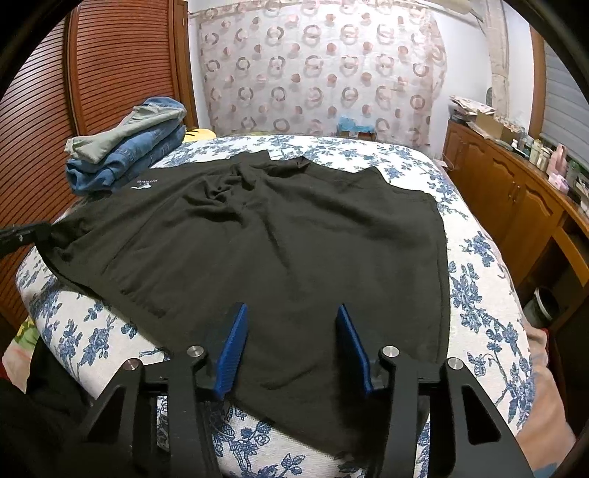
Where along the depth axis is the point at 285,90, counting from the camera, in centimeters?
about 163.9 centimeters
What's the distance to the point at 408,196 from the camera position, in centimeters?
about 24.5 centimeters
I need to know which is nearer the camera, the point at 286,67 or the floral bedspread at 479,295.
the floral bedspread at 479,295
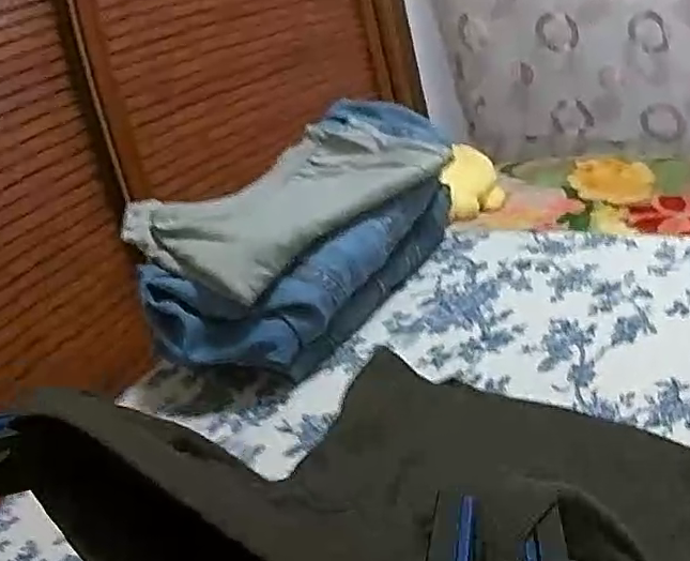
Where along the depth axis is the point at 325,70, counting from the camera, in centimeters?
about 132.1 centimeters
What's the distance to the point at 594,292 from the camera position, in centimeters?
about 46.7 centimeters
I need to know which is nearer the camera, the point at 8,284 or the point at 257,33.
the point at 8,284
